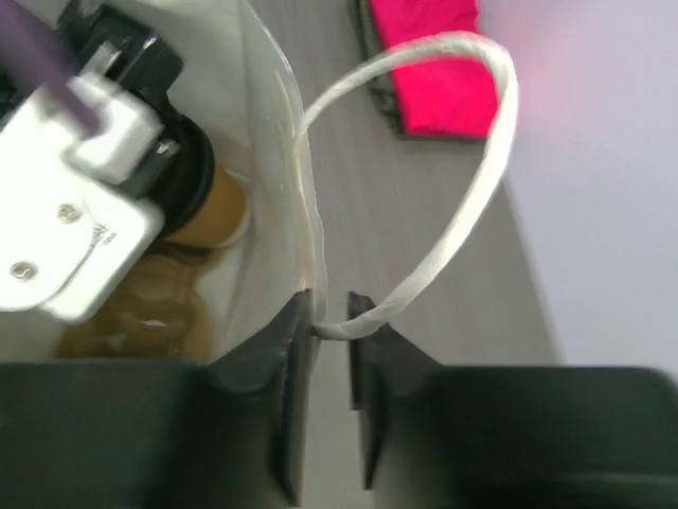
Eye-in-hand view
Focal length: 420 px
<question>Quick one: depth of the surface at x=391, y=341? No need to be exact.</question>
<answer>10 centimetres.</answer>
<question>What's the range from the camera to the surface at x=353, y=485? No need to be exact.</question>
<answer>43 centimetres.</answer>
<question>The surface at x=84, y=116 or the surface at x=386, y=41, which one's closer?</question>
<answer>The surface at x=84, y=116.</answer>
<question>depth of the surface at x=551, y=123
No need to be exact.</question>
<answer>60 centimetres.</answer>
